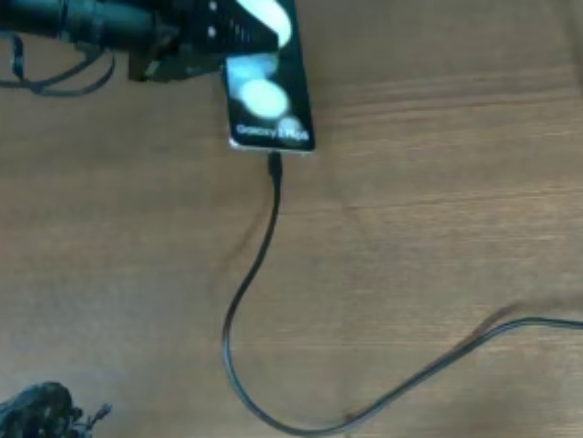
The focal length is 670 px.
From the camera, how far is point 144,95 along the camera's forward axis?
24.67 inches

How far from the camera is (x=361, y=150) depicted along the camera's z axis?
52.1cm

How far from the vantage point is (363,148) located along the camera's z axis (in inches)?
20.52

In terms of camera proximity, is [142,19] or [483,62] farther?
[483,62]

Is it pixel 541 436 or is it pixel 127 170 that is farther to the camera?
pixel 127 170

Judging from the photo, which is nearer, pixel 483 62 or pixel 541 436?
pixel 541 436

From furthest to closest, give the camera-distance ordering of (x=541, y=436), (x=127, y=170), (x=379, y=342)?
(x=127, y=170) > (x=379, y=342) > (x=541, y=436)

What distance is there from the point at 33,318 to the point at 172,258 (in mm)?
135

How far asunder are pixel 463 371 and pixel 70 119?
1.408ft

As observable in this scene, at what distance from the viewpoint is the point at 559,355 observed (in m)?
0.422

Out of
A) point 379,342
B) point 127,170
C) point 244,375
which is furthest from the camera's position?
point 127,170

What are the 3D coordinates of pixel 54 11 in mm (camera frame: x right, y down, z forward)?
(-149, -133, 444)

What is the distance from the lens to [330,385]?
48.2 centimetres

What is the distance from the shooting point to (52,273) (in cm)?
61.0

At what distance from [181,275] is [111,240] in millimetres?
79

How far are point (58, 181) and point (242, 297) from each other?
224 mm

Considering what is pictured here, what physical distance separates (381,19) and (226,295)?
0.851ft

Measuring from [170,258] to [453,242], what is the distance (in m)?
0.233

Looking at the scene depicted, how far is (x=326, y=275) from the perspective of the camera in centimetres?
50.5

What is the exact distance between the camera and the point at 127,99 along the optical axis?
63.3 centimetres

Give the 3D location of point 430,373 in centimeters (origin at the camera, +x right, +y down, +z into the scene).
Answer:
(9.6, 10.6, 45.4)

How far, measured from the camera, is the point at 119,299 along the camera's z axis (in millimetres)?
574

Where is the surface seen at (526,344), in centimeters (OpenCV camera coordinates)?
(15.8, 8.5, 43.3)
